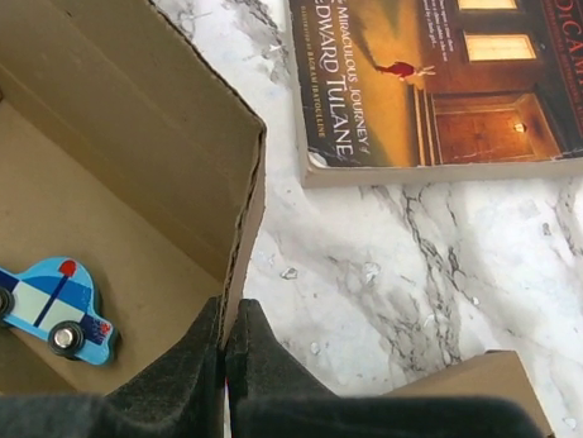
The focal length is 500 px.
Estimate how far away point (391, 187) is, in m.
0.29
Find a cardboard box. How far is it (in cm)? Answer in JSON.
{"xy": [72, 132], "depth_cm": 23.0}
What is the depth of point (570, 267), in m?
0.28
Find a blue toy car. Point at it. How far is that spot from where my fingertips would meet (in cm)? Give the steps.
Where the fingertips would meet: at (231, 306), depth ≈ 14.9 cm
Blue toy car: at (47, 300), depth ≈ 23.9 cm
Ahead = object depth − fingertip depth = 23.9 − 14.9 = 9.0 cm
Right of the fingertips ≈ -9.3 cm
Down from the fingertips ≈ 0.8 cm
Straight-line distance = √(ahead² + right² + down²) = √(9.0² + (-9.3)² + 0.8²) = 13.0 cm
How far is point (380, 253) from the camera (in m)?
0.28
